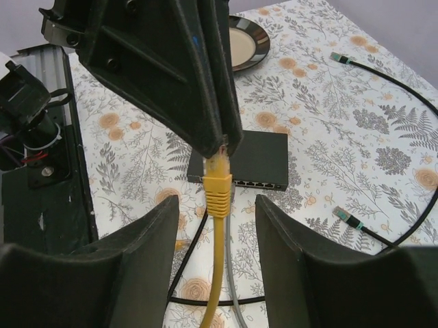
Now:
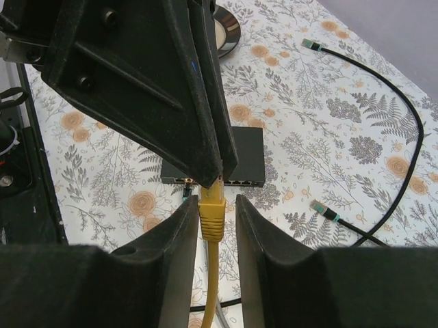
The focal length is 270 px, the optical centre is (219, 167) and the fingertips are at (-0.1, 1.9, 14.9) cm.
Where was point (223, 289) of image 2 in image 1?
[241, 287]
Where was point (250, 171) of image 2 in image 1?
[273, 174]
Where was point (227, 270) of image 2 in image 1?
[246, 269]
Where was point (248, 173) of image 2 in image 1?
[271, 176]
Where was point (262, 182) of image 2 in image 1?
[285, 185]
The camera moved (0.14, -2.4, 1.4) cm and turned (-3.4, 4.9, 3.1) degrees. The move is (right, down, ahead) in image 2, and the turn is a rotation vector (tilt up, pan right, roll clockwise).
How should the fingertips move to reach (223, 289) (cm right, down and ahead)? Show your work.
Same point in image 1: (241, 287)
Lens distortion: small
Without the rotation = (241, 287) rotated by (3.4, -4.9, -3.1) degrees = (223, 267)
Disparity in y = 267 - 289 = -22 px
Pixels from centre = 267 - 167 = 100 px
Depth = (focal length · move down - pixels from centre · move ahead) / disparity = (270 · (-2.4) - 100 · 1.4) / (-22) = (-648 - 140) / (-22) = -788 / (-22) = 35.8 cm
Right of the camera ≈ 0.6 cm
Down from the camera ≈ 16.4 cm
From the fingertips = (right, down, depth) - fingertips = (0.6, 16.4, 35.8) - (-0.1, 1.9, 14.9) = (0.7, 14.5, 20.9) cm
Would the fingertips close on that exact spot? no
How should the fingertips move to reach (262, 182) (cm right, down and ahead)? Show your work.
Same point in image 1: (285, 185)
Lens distortion: small
Without the rotation = (285, 185) rotated by (3.4, -4.9, -3.1) degrees = (261, 166)
Disparity in y = 166 - 182 = -16 px
Pixels from centre = 166 - 167 = -1 px
Depth = (focal length · move down - pixels from centre · move ahead) / disparity = (270 · (-2.4) - (-1) · 1.4) / (-16) = (-648 - (-1.4)) / (-16) = -646.6 / (-16) = 40.4 cm
Right of the camera = (x - centre x) · depth / focal length = (262 - 219) · 40.4 / 270 = 6.4 cm
Down from the camera = (y - centre y) · depth / focal length = (182 - 167) · 40.4 / 270 = 2.2 cm
From the fingertips = (right, down, depth) - fingertips = (6.4, 2.2, 40.4) - (-0.1, 1.9, 14.9) = (6.5, 0.3, 25.5) cm
Would the fingertips close on that exact spot? no
